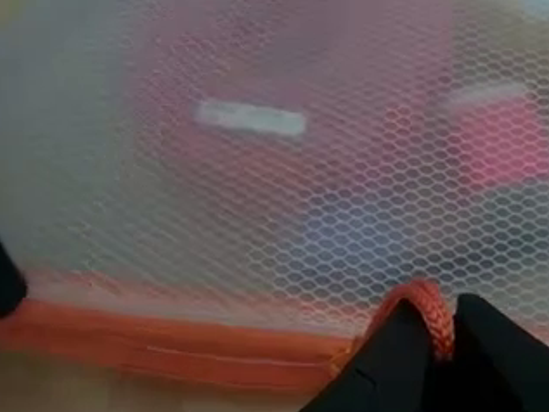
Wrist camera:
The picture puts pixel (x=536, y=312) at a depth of sixteen centimetres.
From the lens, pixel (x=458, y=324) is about nine centimetres away.
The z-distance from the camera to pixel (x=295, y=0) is twenty-five centimetres.
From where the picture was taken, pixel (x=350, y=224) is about nineteen centimetres away.
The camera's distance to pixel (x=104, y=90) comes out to twenty-four centimetres.
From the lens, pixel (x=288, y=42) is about twenty-three centimetres away.
